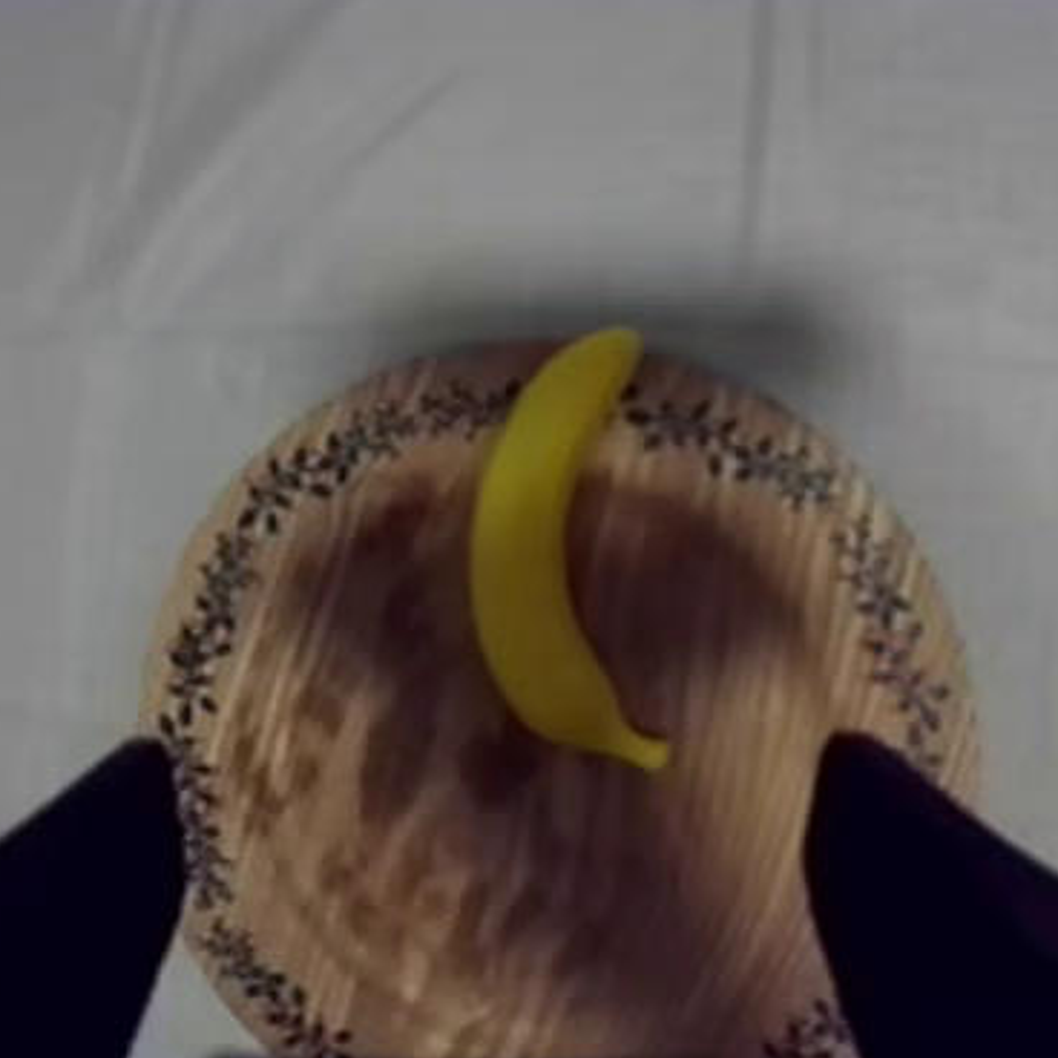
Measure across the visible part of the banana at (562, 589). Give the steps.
True span ≈ 12.9 cm
Edges: (547, 362), (574, 746)
Apparent span = √((574 − 547)² + (746 − 362)²) = 385 px
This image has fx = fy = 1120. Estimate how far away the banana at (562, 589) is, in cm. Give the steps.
Depth = focal length × true span ÷ apparent span = 1120 × 12.9 ÷ 385 = 37.5 cm
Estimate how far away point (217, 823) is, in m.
0.406
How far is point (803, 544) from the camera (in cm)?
37.4
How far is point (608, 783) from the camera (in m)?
0.389
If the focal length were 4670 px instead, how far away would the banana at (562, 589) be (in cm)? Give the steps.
Depth = focal length × true span ÷ apparent span = 4670 × 12.9 ÷ 385 = 156.5 cm
